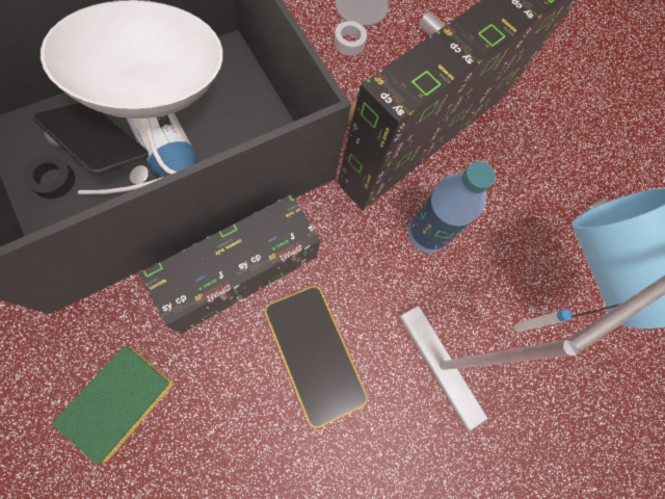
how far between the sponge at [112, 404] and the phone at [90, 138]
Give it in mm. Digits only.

315

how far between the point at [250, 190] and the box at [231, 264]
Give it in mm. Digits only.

90

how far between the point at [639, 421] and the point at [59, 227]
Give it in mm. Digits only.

697

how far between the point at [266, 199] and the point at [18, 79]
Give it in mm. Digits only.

359

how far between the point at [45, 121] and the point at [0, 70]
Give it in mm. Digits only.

84

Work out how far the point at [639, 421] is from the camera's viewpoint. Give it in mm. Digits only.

548

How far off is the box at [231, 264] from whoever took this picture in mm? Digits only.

485

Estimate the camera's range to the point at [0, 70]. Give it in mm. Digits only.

534

